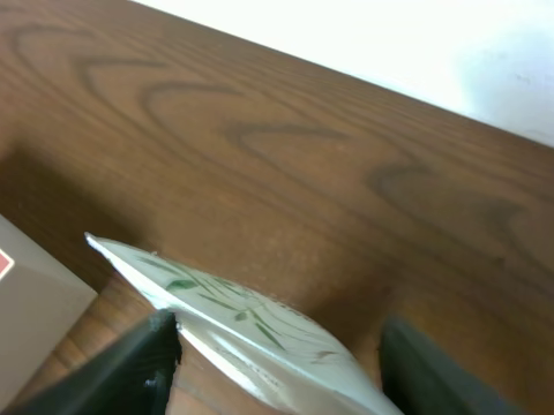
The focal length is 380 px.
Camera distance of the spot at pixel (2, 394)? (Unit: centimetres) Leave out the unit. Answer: 25.2
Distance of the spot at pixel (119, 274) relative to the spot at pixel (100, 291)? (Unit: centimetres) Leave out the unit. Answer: 1.8
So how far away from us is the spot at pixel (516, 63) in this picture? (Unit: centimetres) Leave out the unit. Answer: 26.7
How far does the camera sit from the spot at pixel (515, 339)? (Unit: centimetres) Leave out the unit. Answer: 25.5
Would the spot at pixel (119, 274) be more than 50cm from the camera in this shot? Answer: No
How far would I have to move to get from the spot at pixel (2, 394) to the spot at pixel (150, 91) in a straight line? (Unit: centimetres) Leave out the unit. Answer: 28.1
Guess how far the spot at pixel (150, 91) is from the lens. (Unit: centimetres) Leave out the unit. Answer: 37.5
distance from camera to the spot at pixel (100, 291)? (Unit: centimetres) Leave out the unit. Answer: 29.5
